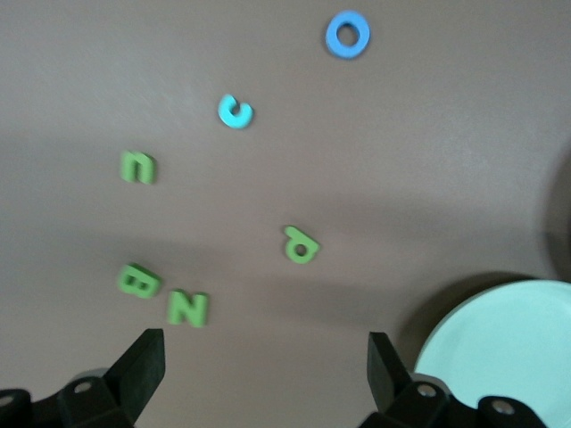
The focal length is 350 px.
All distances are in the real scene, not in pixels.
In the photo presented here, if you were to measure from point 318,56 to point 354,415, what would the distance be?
33.0 centimetres

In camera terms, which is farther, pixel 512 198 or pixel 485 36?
pixel 512 198

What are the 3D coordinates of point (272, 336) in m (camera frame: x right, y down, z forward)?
(-0.015, 0.110, 0.318)

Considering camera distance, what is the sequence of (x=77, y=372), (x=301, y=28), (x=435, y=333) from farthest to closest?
1. (x=77, y=372)
2. (x=435, y=333)
3. (x=301, y=28)

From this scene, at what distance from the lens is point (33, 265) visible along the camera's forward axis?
0.990 ft

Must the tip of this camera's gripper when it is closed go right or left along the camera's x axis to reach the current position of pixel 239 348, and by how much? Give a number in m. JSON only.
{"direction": "left", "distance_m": 0.035}

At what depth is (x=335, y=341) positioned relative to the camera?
0.321 metres

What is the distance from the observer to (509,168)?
294 mm

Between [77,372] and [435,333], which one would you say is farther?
[77,372]

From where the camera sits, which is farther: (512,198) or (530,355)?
(530,355)

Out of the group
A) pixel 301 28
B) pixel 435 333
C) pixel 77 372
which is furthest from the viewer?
pixel 77 372

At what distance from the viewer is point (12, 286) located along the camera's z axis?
30.5 centimetres

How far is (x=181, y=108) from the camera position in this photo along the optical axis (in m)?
0.280

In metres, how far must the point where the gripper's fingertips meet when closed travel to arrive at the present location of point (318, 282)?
0.150

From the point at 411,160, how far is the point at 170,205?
0.682 ft

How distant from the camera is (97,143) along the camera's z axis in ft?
0.931

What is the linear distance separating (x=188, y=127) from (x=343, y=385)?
0.899ft

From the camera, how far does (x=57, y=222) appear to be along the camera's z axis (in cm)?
29.5

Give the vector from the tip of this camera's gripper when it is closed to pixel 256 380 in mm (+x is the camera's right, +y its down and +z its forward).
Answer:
(-20, 92, 162)

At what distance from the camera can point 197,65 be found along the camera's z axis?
0.900 ft

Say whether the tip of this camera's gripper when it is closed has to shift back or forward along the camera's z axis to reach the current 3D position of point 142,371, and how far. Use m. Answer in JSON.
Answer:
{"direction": "back", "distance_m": 0.036}

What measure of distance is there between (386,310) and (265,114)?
0.204m

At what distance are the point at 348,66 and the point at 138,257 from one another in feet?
0.786

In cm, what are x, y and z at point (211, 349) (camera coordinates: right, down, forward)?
(-7.1, 12.2, 32.0)

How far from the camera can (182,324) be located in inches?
12.40

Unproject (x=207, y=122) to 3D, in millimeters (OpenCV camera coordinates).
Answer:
(-66, -78, 282)

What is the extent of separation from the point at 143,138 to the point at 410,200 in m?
0.231
